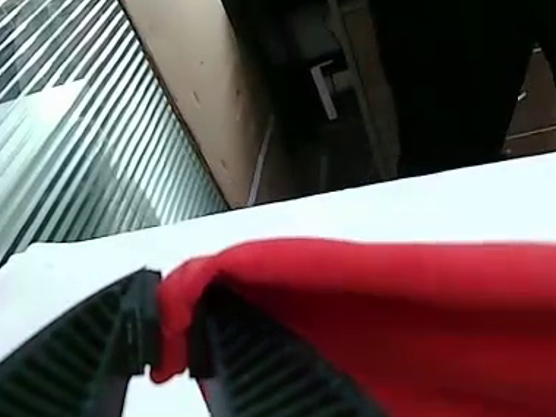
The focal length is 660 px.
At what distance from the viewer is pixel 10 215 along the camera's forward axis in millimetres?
967

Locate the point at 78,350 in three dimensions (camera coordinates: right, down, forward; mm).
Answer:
(-31, 22, 102)

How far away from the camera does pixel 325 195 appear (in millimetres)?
642

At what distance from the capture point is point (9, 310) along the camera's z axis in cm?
65.9

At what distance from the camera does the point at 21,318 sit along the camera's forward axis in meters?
0.645

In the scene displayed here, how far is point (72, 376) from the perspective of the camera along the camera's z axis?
0.318ft

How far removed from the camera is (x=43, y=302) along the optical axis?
0.653 metres

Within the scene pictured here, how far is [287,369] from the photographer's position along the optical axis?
103 millimetres

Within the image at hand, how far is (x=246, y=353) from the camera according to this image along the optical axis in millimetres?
107

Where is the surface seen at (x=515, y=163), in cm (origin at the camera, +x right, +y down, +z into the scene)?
(20.1, -3.9, 59.2)

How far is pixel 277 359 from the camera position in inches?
4.14
